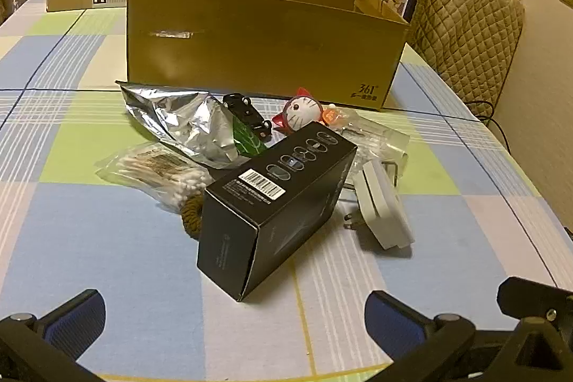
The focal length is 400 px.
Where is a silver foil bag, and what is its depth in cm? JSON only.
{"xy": [187, 121], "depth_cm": 37.3}
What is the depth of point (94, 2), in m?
0.64
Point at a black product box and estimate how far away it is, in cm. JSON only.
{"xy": [272, 211], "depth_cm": 22.9}
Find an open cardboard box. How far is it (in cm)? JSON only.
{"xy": [267, 41], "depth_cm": 42.9}
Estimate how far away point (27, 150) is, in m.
0.36
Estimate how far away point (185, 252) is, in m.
0.30
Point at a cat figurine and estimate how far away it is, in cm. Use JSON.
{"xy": [302, 110], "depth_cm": 40.1}
